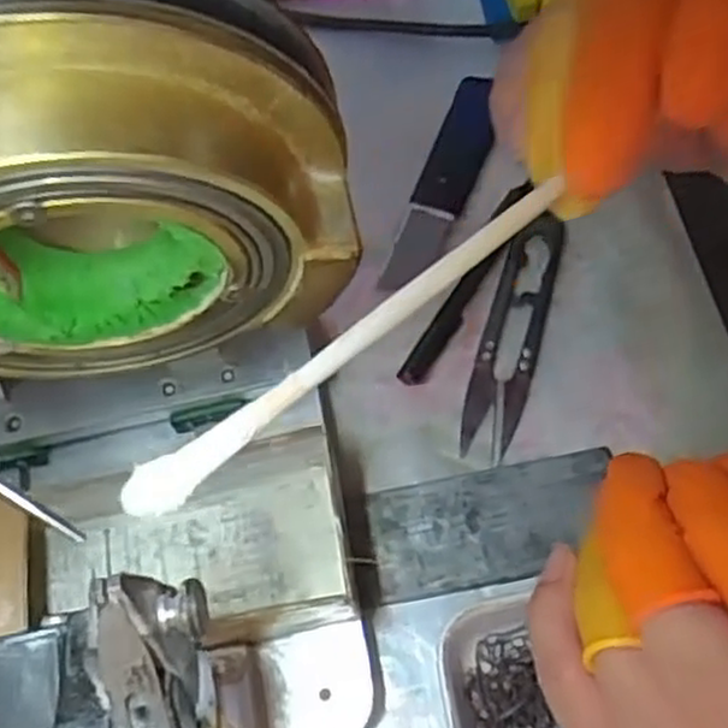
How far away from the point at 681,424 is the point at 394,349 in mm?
109

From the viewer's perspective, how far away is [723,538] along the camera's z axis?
0.630 ft

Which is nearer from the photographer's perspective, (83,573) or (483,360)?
(83,573)

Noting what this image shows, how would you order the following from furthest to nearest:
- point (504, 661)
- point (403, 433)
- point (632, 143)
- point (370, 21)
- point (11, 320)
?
1. point (370, 21)
2. point (403, 433)
3. point (504, 661)
4. point (11, 320)
5. point (632, 143)

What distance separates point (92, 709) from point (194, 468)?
0.049 meters

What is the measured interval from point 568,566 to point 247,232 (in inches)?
4.52

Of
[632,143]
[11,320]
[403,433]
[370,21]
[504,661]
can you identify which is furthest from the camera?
[370,21]

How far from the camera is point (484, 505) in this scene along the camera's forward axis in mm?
315

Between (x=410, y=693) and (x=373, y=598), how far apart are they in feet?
0.104

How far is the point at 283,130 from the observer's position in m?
0.191

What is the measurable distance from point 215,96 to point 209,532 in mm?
167

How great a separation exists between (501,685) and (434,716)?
25 millimetres

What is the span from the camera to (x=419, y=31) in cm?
38.8

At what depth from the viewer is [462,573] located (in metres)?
0.307

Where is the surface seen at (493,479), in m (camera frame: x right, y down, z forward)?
(0.046, 0.041, 0.318)

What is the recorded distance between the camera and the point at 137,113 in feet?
0.563

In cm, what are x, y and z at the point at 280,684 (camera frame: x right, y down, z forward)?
(-2.5, 9.8, 28.4)

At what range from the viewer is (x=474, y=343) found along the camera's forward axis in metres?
0.337

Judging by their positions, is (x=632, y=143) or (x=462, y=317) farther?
(x=462, y=317)

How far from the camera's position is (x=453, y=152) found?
1.176 ft

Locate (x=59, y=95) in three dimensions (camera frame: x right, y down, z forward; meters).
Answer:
(-0.057, -0.050, 0.162)

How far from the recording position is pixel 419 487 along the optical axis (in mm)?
320

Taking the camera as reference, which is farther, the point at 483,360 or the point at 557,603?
the point at 483,360
